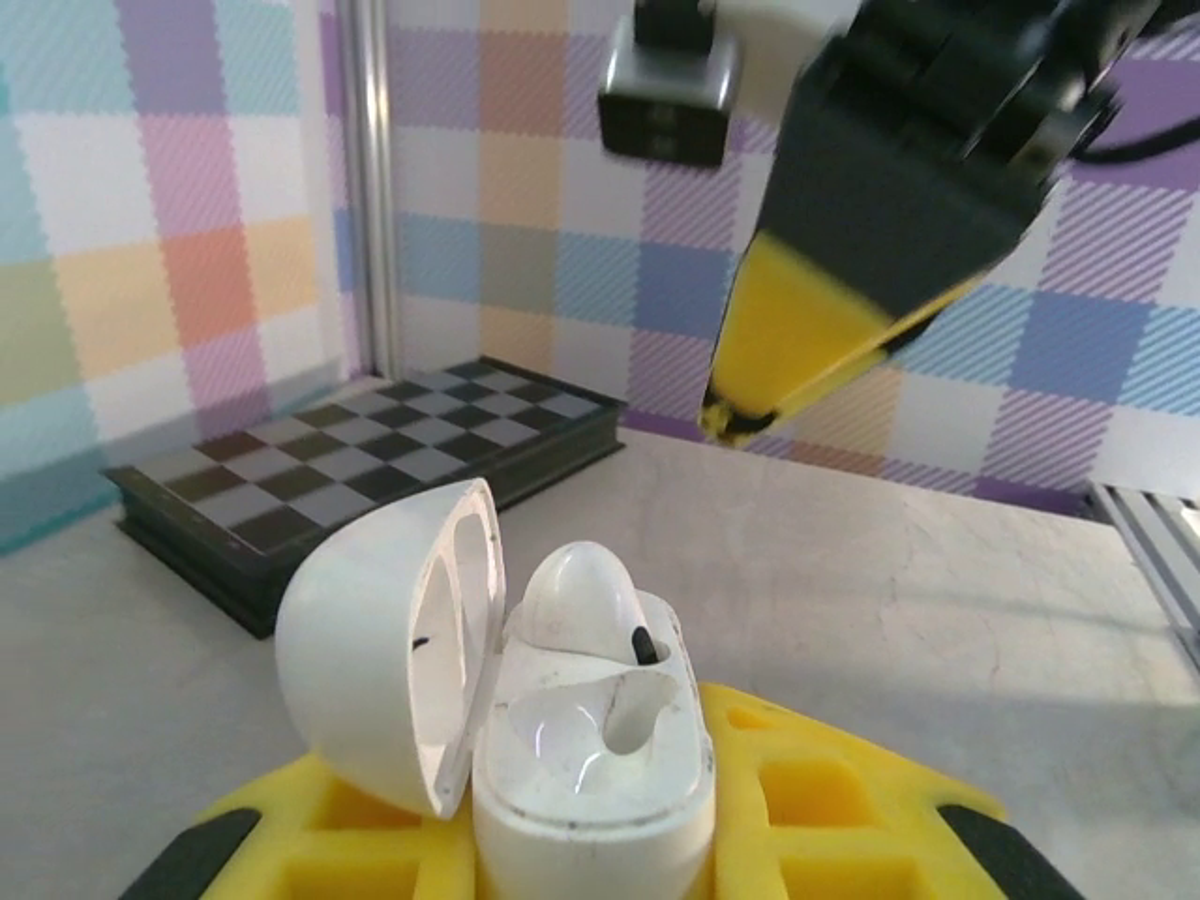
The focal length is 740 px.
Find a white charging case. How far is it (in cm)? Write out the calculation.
Pixel: (591, 788)
Opposite edges: (320, 547), (708, 851)
Apparent size = sqrt((708 - 320)**2 + (851 - 547)**2) = 493 px
Physical size ~ 4.0 cm
Distance = focal length * physical size / apparent size = 740 * 4.0 / 493 = 6.0 cm
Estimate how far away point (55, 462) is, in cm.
51.6
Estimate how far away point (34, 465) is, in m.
0.504
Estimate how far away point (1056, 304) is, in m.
0.620
